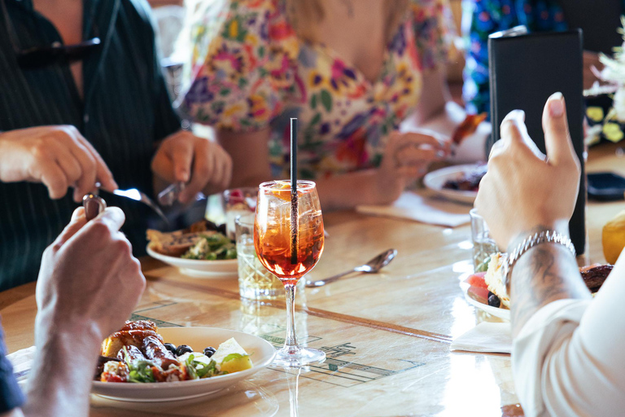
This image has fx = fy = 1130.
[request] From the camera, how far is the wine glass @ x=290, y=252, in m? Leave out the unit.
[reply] 1.122
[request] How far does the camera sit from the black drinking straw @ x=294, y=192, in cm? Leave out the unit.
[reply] 111.9
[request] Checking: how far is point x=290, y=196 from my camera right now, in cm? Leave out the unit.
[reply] 112.2
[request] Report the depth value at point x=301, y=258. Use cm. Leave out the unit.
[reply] 112.6
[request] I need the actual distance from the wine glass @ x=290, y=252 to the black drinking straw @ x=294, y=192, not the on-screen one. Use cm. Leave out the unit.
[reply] 5.9
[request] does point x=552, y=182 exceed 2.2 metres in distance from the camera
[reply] no
